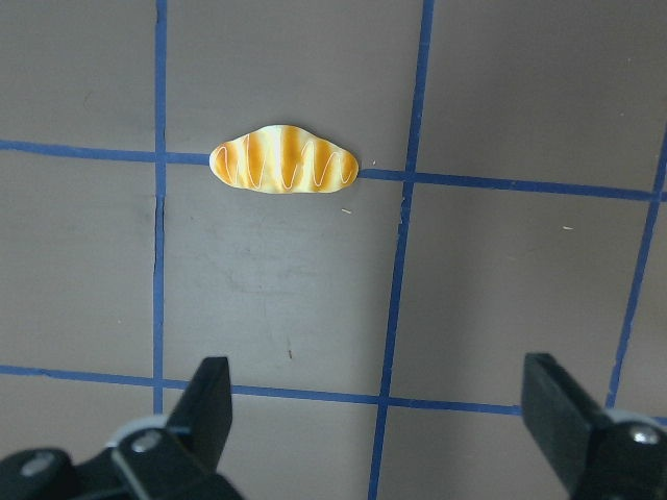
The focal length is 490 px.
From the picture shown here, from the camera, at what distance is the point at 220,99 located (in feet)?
1.49

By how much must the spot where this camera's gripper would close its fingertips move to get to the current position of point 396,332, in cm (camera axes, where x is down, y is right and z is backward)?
(4.8, 4.4, -34.1)

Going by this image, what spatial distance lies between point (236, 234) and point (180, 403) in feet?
1.23

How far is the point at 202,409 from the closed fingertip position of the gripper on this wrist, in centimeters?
6.3

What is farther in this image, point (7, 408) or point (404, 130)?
point (7, 408)

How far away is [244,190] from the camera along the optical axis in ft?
1.55

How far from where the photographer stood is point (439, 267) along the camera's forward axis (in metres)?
0.48

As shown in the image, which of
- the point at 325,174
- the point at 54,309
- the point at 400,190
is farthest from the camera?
the point at 54,309

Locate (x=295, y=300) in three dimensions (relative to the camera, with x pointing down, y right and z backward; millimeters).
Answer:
(53, -47, -495)

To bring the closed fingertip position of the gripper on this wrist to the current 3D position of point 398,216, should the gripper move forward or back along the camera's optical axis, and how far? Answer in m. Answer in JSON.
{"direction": "forward", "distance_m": 0.316}

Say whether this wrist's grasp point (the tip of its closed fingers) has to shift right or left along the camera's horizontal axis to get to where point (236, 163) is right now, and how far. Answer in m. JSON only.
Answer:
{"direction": "left", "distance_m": 0.106}

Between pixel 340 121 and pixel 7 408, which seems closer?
pixel 340 121

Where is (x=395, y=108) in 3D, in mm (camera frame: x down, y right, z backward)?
(-130, 50, -454)

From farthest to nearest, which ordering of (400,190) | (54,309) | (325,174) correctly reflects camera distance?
(54,309), (400,190), (325,174)

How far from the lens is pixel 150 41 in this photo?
44.4 centimetres

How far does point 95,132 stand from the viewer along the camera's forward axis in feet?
1.51

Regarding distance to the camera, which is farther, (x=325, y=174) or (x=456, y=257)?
(x=456, y=257)

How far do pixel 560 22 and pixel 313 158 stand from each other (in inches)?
9.96

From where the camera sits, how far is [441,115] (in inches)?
17.89

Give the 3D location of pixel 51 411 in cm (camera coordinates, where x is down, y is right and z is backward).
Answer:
(17.7, -31.4, -52.5)

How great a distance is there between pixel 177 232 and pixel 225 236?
0.156ft

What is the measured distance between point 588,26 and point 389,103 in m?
0.19

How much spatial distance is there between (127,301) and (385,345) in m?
0.27

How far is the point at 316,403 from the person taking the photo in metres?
0.52

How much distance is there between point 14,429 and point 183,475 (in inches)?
22.70

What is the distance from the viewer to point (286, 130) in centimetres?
43.5

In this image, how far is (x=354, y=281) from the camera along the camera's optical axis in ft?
1.61
